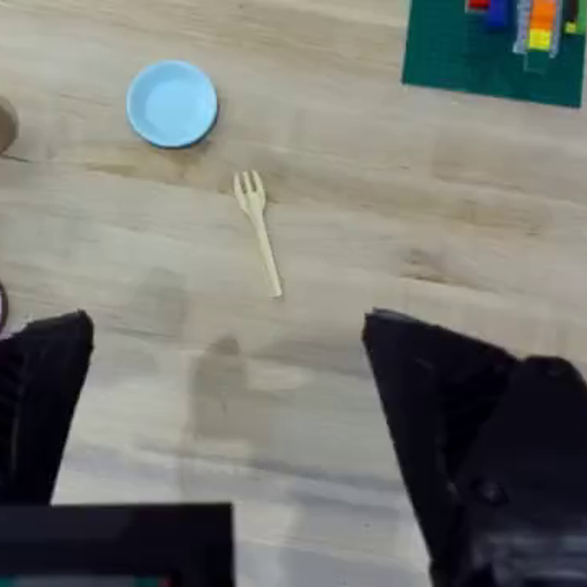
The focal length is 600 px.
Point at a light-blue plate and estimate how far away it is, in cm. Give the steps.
Position in the image: (172, 97)
Edges: (127, 104), (216, 104)
Apparent size = 216 - 127 = 89 px
Actual size: about 7.7 cm
Depth = focal length * actual size / apparent size = 600 * 7.7 / 89 = 51.9 cm
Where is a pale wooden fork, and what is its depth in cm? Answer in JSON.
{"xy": [251, 196], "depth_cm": 51.6}
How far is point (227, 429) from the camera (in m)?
0.496
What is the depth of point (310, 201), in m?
0.522
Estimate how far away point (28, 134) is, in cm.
52.9
